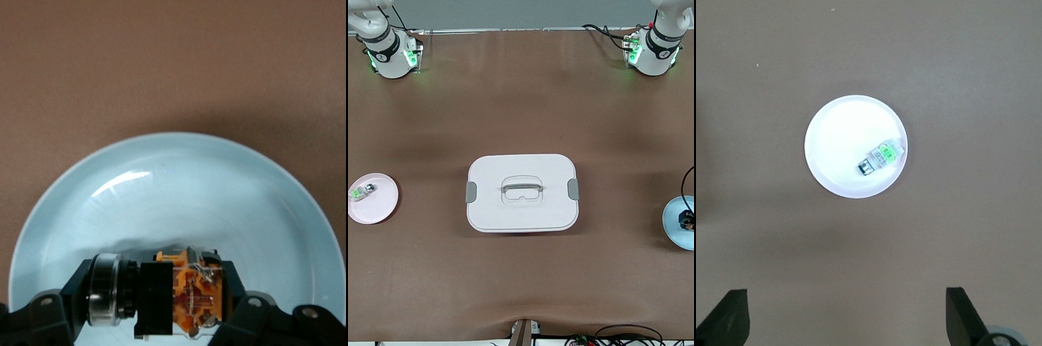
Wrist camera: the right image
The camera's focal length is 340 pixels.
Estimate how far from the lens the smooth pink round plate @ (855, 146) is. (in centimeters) Its depth is about 61.1cm.
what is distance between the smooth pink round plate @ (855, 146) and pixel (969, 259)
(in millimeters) About 307mm.
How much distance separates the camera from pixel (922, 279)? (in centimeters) Approximately 64.7cm.
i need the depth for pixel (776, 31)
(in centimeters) It's 59.6cm away.
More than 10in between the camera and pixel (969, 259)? Yes
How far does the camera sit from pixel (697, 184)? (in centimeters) The depth is 63.2cm.
